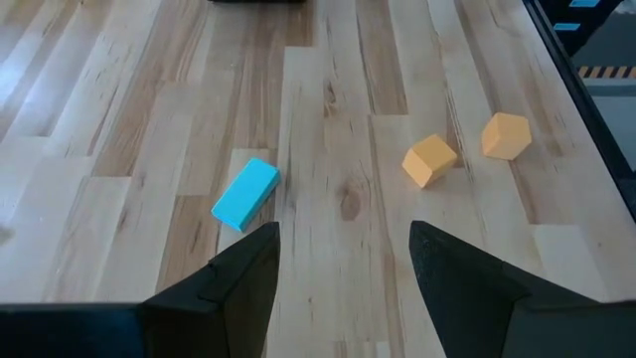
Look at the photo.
Estimate how much forward motion is left before the fingertips draw level with the block at x=241, y=200. I need it in centimetres. Digits only.
14.7

Does aligning the hand with the block at x=241, y=200 involve moving right? (yes/no)
no

